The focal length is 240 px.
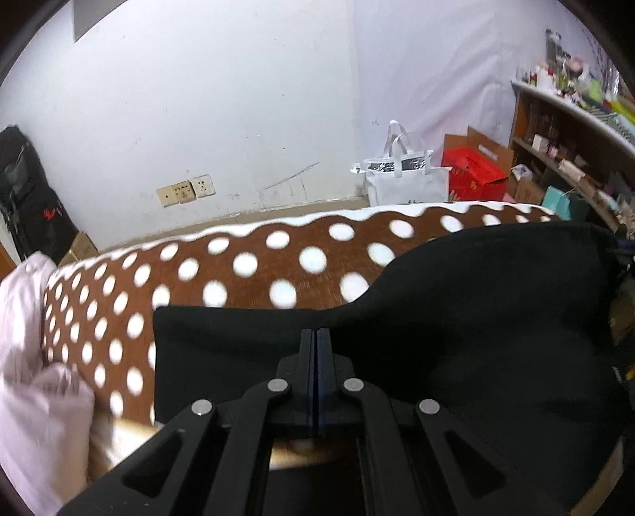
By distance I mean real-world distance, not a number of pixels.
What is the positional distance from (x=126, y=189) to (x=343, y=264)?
3.484ft

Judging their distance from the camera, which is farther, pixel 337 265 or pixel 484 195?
pixel 484 195

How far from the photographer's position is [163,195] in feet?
2.732

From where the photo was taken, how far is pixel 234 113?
64.6 cm

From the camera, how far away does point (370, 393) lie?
2.93 inches

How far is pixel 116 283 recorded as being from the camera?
0.238 metres

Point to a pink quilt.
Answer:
(28,357)

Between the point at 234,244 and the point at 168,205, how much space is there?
33.32 inches

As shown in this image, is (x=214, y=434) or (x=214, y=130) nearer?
(x=214, y=434)

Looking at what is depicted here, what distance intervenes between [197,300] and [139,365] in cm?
10.0

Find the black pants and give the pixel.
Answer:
[476,318]

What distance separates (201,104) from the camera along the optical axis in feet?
1.974

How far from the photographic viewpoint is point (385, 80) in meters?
0.575

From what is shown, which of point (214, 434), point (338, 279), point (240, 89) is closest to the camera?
point (214, 434)

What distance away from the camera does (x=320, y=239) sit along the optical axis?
9.63 inches

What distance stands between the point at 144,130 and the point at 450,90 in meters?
1.094

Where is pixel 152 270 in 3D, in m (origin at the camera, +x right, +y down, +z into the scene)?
(-0.188, -0.003, 0.242)

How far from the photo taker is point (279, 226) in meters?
0.270

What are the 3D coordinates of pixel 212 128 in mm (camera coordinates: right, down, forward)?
(-343, -490, 673)
